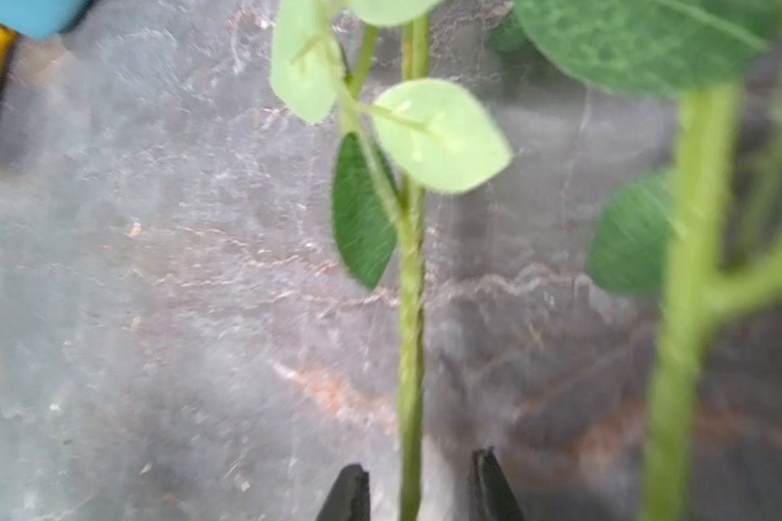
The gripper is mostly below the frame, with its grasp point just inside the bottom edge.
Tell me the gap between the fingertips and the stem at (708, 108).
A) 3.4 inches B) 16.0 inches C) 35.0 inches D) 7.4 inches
A) 3.4 inches
